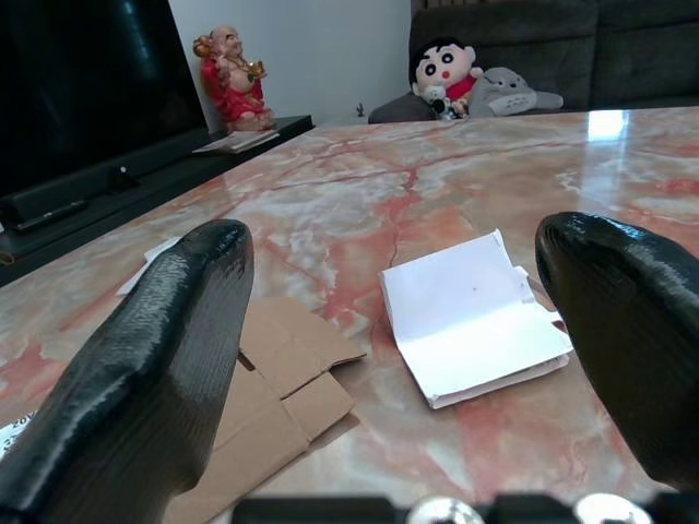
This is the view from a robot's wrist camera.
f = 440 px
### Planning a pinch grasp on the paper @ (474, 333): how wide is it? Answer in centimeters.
9.0 cm or so.

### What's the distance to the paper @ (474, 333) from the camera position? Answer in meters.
0.264 m from the camera.

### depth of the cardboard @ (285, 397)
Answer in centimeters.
Somewhere near 25.4 cm.

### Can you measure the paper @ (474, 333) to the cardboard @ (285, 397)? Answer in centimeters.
Close to 11.8 cm.

